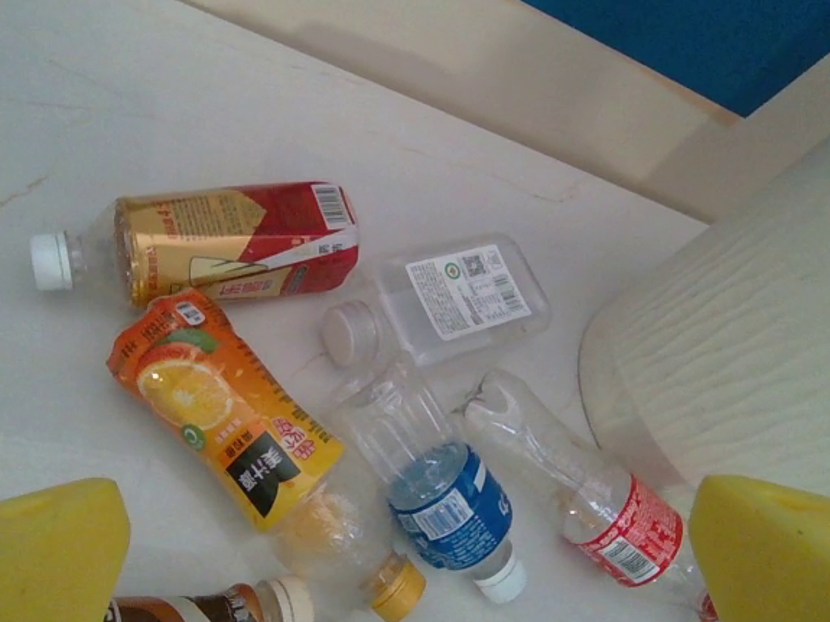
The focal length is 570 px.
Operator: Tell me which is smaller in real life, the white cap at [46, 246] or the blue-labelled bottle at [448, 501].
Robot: the white cap
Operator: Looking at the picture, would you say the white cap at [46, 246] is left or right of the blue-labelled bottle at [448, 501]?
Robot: left
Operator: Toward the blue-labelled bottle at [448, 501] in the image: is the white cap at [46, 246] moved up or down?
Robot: down
